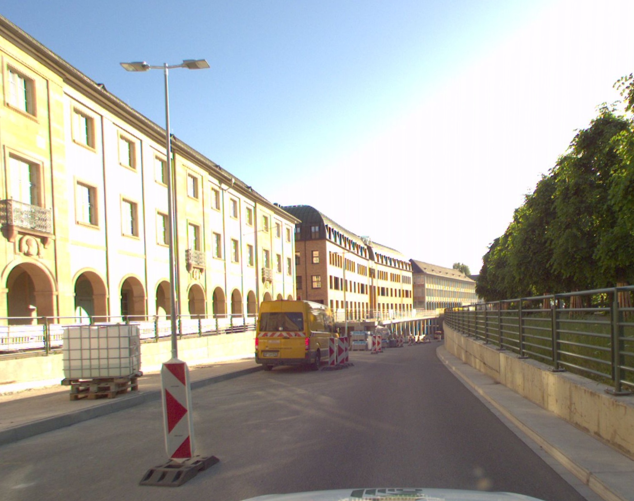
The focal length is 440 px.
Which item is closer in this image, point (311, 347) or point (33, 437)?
point (33, 437)

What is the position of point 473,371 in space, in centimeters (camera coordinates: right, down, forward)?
(467, 351, 1211)

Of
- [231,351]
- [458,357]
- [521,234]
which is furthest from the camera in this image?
[521,234]

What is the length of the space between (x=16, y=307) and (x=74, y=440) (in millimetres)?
20671

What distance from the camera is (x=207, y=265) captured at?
119 ft

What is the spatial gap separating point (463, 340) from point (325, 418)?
37.0ft

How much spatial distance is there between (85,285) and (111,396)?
71.2 ft

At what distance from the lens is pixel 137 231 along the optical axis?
28.8 metres

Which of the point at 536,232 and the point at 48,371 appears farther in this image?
the point at 536,232

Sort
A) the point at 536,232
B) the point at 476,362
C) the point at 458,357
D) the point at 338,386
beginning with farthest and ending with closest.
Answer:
1. the point at 536,232
2. the point at 458,357
3. the point at 476,362
4. the point at 338,386

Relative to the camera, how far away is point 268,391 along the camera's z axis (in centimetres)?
1039

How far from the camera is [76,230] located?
2418 cm

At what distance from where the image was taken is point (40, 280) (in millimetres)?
21948

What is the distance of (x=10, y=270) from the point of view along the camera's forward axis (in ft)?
65.9

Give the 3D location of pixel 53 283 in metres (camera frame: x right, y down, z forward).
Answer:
(-11.75, 1.68, 22.09)

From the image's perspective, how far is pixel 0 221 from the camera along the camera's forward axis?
2002cm

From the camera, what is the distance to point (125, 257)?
27519 millimetres

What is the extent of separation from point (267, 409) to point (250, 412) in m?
0.37

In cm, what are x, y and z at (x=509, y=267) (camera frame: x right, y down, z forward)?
(1417, 117, 3056)

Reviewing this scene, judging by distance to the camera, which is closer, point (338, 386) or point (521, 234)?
point (338, 386)

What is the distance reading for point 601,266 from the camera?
18011mm

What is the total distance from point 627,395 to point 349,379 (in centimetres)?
866

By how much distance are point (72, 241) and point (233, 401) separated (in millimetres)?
18210
